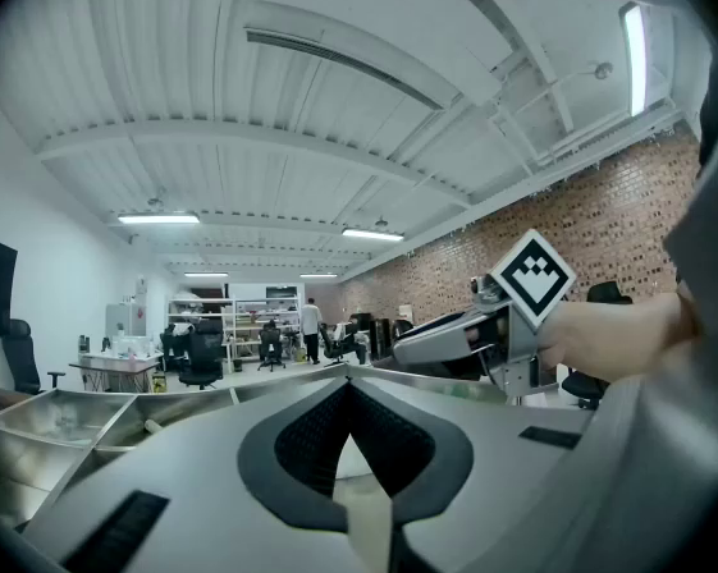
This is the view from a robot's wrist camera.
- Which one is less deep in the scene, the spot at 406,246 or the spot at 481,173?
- That's the spot at 481,173.
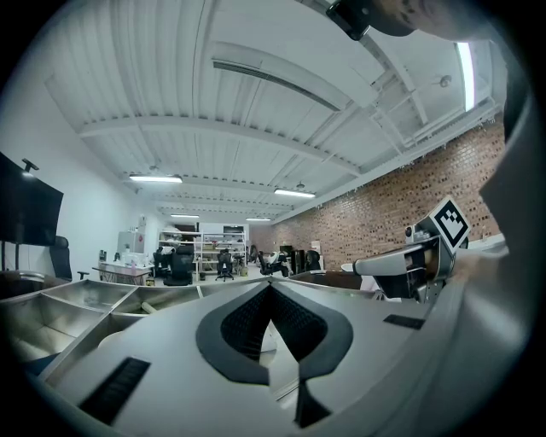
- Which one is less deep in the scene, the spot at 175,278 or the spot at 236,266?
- That's the spot at 175,278.
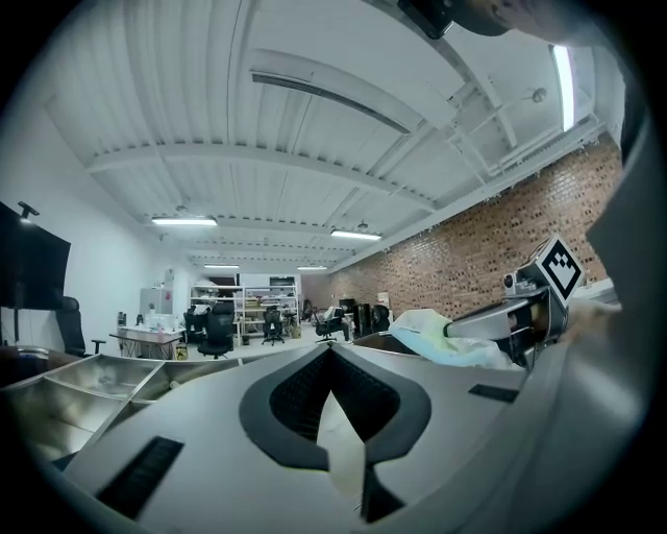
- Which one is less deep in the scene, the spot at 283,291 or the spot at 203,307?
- That's the spot at 203,307.
